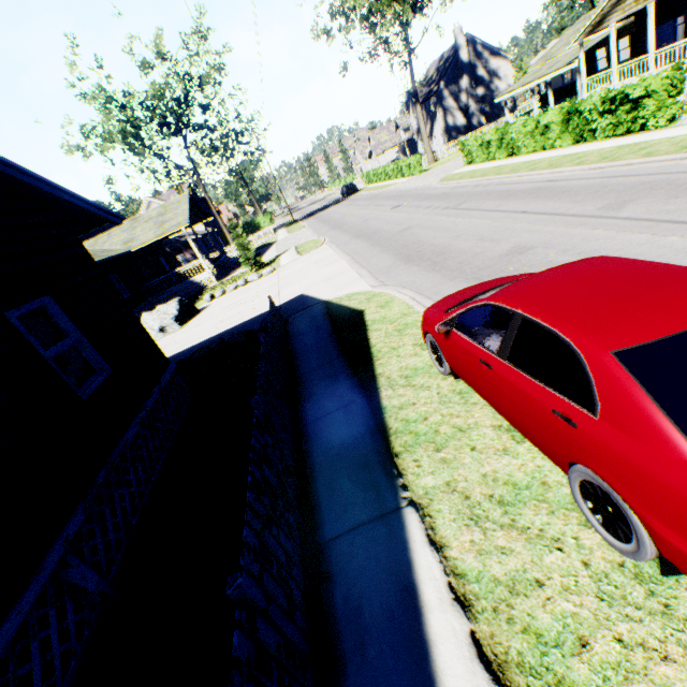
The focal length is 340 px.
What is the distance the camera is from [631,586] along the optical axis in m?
2.48

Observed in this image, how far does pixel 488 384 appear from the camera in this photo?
3773 mm

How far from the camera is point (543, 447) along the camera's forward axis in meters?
3.19

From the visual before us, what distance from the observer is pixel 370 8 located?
3425 cm

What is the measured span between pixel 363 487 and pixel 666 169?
12.1 meters

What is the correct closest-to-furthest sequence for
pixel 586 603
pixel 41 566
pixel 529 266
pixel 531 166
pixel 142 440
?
pixel 586 603 → pixel 41 566 → pixel 142 440 → pixel 529 266 → pixel 531 166

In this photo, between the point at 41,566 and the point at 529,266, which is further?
the point at 529,266

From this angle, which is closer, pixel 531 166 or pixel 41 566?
pixel 41 566

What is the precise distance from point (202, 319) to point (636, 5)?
102 feet

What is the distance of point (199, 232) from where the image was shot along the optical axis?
164ft

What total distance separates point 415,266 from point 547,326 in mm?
8209

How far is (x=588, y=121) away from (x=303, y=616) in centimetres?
2080

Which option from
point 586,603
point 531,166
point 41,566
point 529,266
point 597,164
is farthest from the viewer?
point 531,166

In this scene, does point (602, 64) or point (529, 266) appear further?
point (602, 64)

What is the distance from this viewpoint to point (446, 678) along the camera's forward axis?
2.46 m

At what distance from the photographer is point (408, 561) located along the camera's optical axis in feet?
10.7

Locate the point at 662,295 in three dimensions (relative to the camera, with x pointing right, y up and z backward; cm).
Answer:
(245, 37, -264)

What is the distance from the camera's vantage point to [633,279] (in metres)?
2.95

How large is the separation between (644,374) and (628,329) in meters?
0.39

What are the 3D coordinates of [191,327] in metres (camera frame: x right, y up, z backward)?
(-7.19, 0.74, -16.25)

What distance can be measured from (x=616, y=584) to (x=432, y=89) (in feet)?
183

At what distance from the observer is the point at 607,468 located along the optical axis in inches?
94.7

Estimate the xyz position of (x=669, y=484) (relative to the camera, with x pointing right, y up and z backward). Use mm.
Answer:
(1912, -828, -2016)
